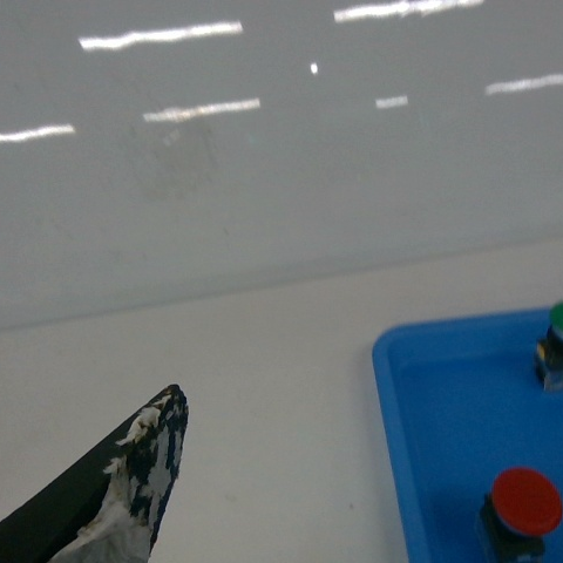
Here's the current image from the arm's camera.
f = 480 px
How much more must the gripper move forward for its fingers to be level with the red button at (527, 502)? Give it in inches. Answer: About 3.5 inches.
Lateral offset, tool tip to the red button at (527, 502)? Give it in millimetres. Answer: Roughly 92 millimetres to the right for the red button at (527, 502).
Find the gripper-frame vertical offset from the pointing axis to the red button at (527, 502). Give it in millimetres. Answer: In the tool frame, the vertical correction needed to align with the red button at (527, 502) is 160 millimetres down.
